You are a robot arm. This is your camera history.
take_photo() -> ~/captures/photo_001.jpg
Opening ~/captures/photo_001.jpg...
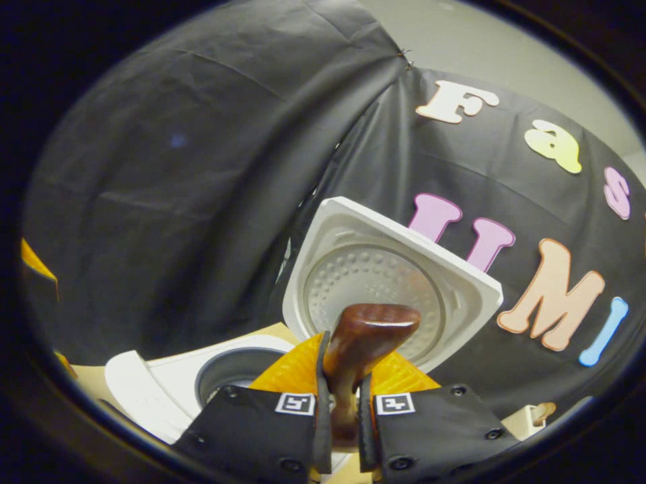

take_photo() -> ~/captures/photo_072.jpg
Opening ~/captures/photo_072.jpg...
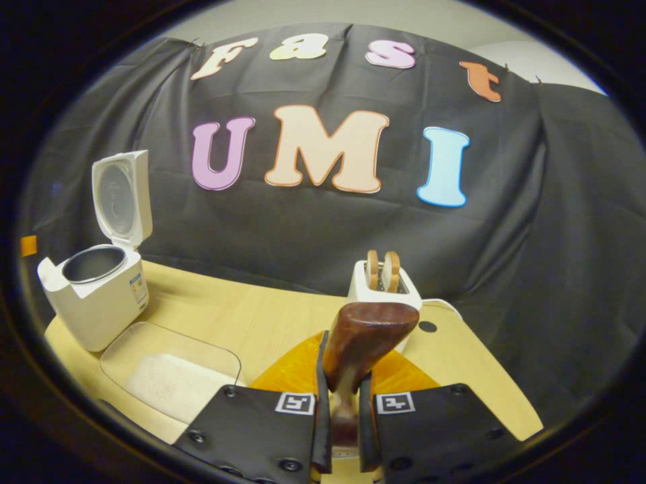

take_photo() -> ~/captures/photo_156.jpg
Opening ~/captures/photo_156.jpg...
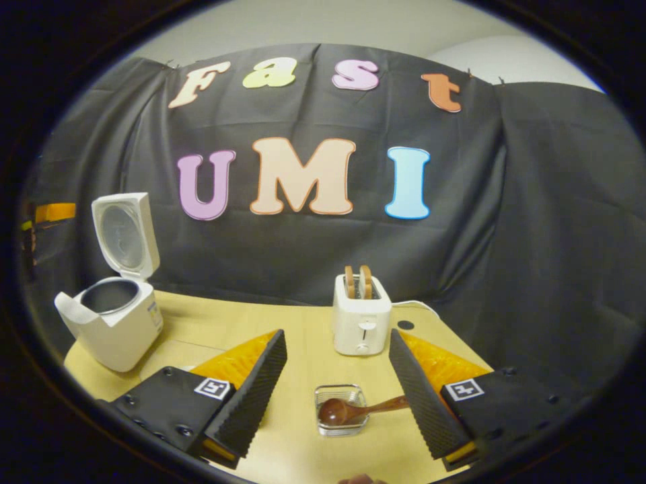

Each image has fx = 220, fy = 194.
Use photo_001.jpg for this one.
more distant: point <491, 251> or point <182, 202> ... point <182, 202>
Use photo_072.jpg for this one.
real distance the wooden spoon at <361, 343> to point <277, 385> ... 47 mm
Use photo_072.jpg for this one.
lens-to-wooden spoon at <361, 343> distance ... 64 mm
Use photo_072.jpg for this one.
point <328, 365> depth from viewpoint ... 80 mm
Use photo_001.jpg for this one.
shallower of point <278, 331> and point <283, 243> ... point <278, 331>
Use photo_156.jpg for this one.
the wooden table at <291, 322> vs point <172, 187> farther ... point <172, 187>
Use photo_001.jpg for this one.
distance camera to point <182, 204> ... 526 mm
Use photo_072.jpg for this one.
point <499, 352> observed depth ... 530 mm
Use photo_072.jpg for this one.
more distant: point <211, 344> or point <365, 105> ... point <365, 105>
